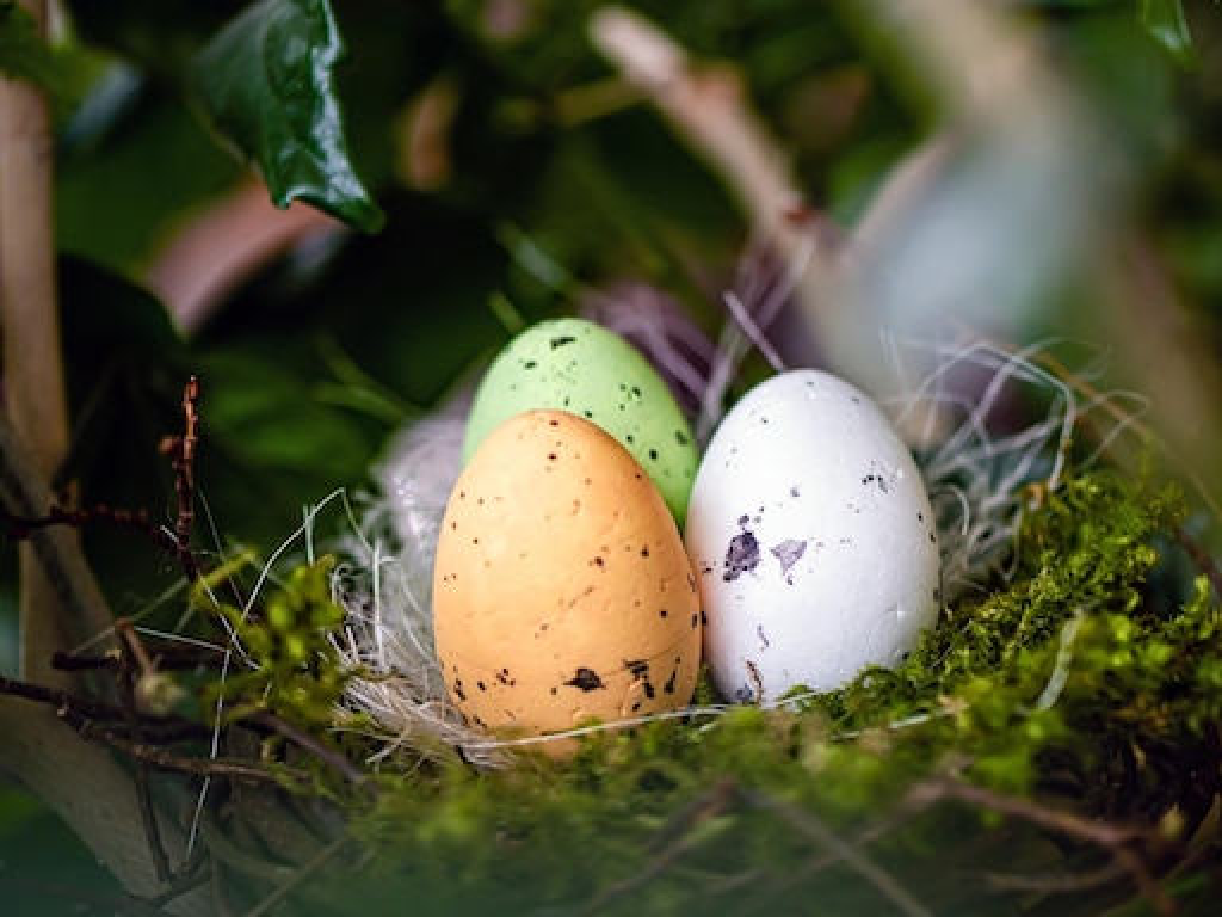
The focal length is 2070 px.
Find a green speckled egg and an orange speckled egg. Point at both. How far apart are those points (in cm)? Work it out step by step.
Green speckled egg: pixel (590, 395), depth: about 25.9 cm
Orange speckled egg: pixel (562, 583), depth: about 22.7 cm
Offset in the image plane: about 2.2 cm
Depth offset = 25.9 - 22.7 = 3.2 cm
Distance = sqrt(offset in the image plane^2 + depth offset^2) = sqrt(2.2^2 + 3.2^2) = 3.9 cm
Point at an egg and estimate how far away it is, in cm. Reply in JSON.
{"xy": [810, 540], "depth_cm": 24.1}
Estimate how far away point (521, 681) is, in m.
0.228
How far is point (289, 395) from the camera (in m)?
0.343
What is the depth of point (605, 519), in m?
0.229
